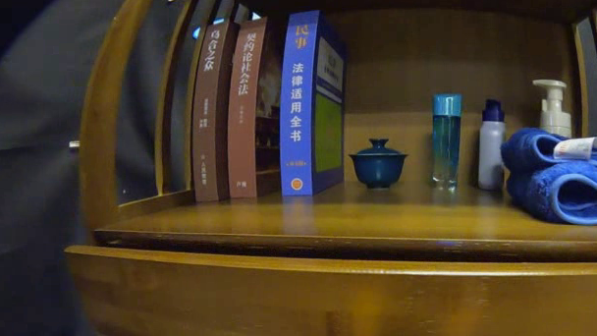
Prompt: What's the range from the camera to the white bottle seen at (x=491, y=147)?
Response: About 38.8 centimeters.

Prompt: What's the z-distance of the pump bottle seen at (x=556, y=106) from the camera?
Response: About 34.3 centimeters.

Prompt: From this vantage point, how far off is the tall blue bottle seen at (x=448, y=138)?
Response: About 40.6 centimeters.

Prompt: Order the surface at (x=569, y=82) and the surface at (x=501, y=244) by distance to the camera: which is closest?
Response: The surface at (x=501, y=244).

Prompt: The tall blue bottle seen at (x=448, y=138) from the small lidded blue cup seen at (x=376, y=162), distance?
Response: About 10.7 centimeters.

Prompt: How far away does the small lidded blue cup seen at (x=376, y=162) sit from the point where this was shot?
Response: About 41.7 centimeters.

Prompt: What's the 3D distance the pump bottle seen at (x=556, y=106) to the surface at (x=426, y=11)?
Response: About 30.7 centimeters.

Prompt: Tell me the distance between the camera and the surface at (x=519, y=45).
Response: About 43.9 centimeters.

